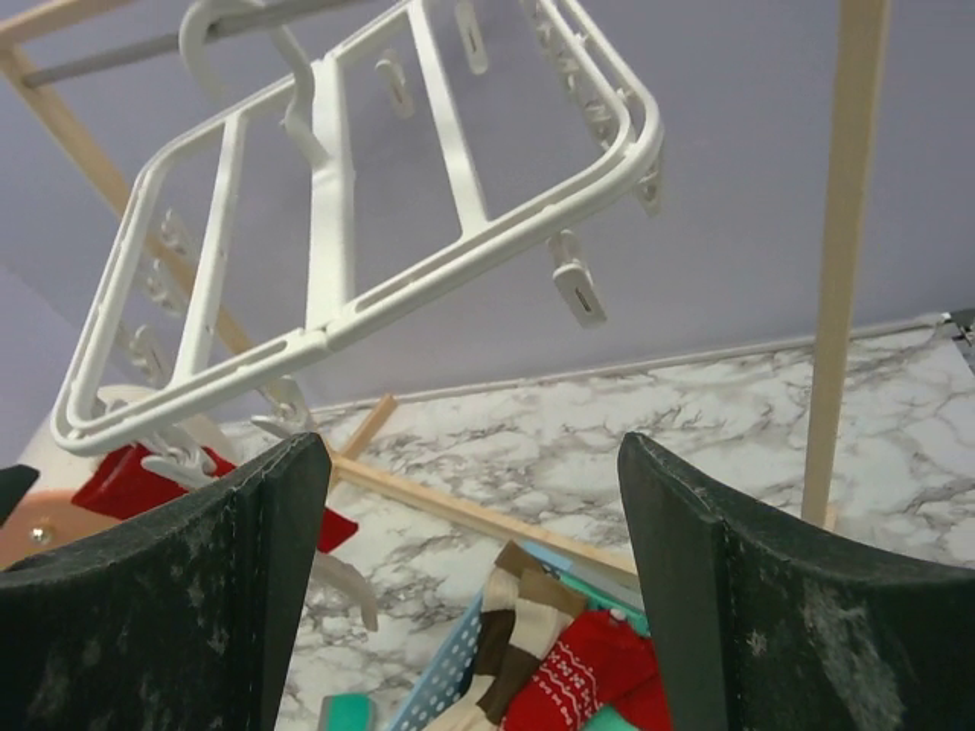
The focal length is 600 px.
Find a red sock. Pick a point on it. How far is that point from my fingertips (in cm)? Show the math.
Where the fingertips would meet: at (468, 448), depth ≈ 14.9 cm
Red sock: at (576, 676), depth ≈ 50.4 cm
Ahead = object depth − fingertip depth = 50.4 − 14.9 = 35.5 cm
Right of the fingertips ≈ 7.8 cm
Down from the fingertips ≈ 24.2 cm
Straight-line distance = √(ahead² + right² + down²) = √(35.5² + 7.8² + 24.2²) = 43.7 cm
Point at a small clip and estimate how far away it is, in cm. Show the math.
Pixel: (573, 277)
Edge pixels: (556, 287), (590, 274)
Apparent size = √((590 − 556)² + (287 − 274)²) = 36 px
Real size ≈ 1.7 cm
Depth = focal length × real size / apparent size = 600 × 1.7 / 36 = 28.3 cm
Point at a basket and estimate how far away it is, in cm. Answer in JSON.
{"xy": [445, 681], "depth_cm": 54.0}
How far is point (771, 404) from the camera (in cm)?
70.4
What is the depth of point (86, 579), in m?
0.06
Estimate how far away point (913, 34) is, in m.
0.52
